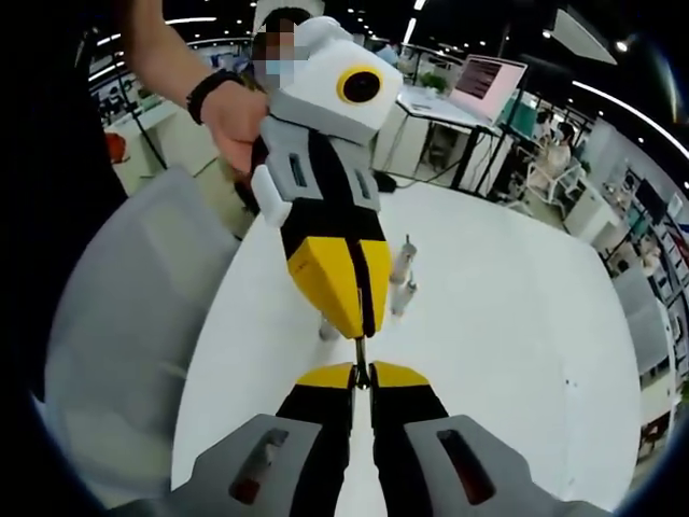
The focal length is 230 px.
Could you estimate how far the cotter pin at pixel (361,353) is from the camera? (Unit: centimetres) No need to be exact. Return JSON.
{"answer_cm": 11}

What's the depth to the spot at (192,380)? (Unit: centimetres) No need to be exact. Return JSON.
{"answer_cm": 19}

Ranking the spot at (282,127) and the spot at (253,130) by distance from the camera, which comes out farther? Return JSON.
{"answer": "spot at (253,130)"}

